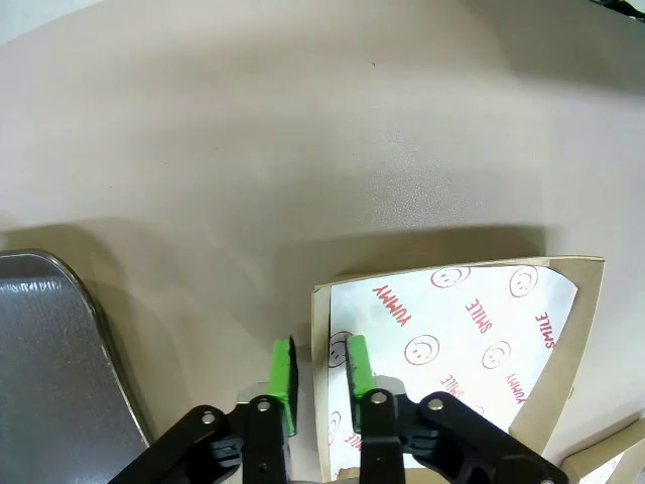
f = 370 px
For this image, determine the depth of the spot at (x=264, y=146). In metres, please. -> 0.138 metres
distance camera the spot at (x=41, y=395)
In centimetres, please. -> 16.3 centimetres
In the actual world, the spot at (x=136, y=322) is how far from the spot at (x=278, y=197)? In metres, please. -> 0.090 metres
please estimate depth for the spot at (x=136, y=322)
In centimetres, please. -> 15.6 centimetres
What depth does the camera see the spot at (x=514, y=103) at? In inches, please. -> 5.4 inches
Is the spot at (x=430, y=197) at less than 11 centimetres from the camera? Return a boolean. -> False
